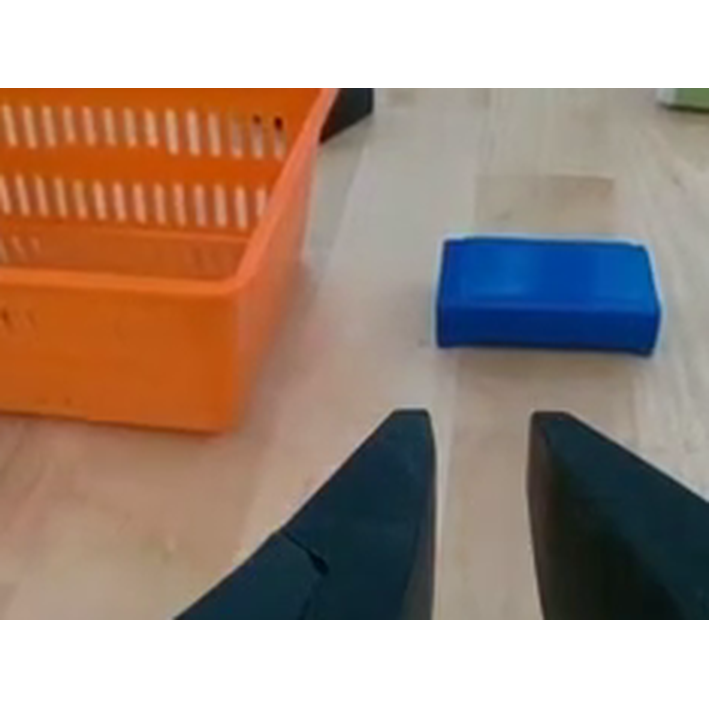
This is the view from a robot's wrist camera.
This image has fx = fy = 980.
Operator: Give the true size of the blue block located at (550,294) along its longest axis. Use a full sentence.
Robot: Measured end to end, the blue block located at (550,294) is approximately 0.061 m.
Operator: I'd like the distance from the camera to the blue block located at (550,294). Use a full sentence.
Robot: The blue block located at (550,294) appears at a camera distance of 0.275 m.
